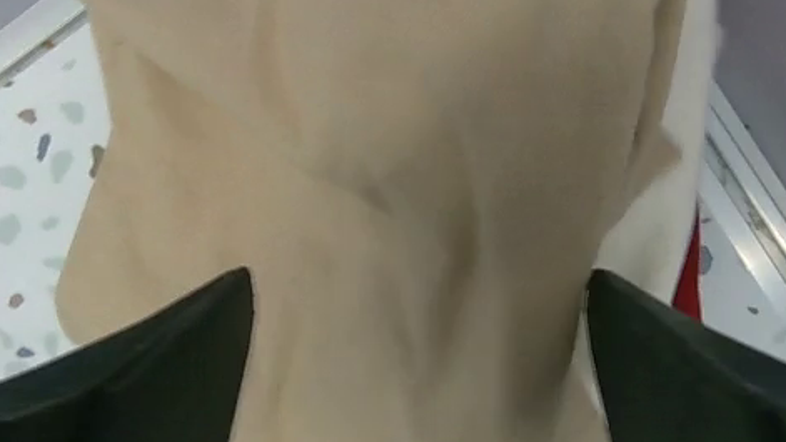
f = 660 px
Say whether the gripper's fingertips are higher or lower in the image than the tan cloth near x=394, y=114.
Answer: lower
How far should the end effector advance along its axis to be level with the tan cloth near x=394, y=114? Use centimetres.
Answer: 6.3 centimetres
